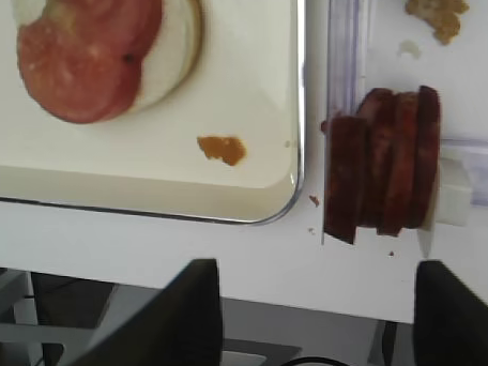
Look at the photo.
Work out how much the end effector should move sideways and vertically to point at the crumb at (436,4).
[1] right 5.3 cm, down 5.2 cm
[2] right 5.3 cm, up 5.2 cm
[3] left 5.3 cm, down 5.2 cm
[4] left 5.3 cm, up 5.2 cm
[2]
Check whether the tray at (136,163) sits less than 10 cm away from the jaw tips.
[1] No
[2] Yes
[1]
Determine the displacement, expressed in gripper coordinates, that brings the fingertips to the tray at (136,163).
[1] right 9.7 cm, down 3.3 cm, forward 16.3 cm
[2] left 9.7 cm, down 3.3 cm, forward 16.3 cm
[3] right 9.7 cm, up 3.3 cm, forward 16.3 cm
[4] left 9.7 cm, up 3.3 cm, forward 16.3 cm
[2]
